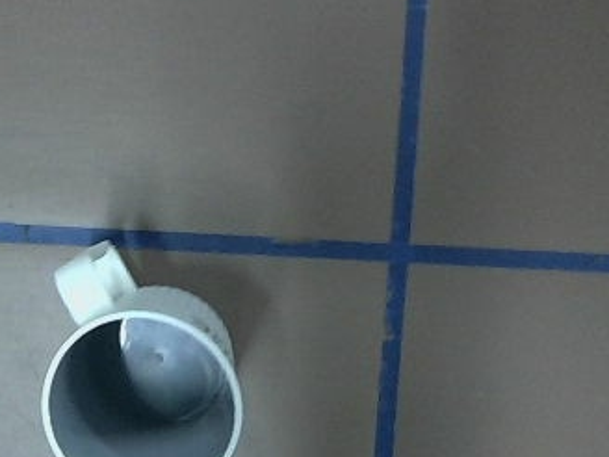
At what distance from the camera does the spot at <459, 405> appear? 454 millimeters.
What is the true 3D distance from the spot at <459, 405> to the spot at <582, 255>? 98 millimeters.
Need depth of the spot at <418, 164> from the camera. 439 millimeters.
Assess if the spot at <101, 313> is at a larger distance from the camera than the spot at <548, 77>. Nope.
What's the depth of the spot at <316, 292> in this frame? 440 millimeters.
Straight-line distance, the spot at <316, 292> to the spot at <422, 389>? 76 millimeters.
Estimate the camera's range to the spot at <422, 389>. 451 millimeters.
What is the depth value of the spot at <582, 255>? 452 millimeters.
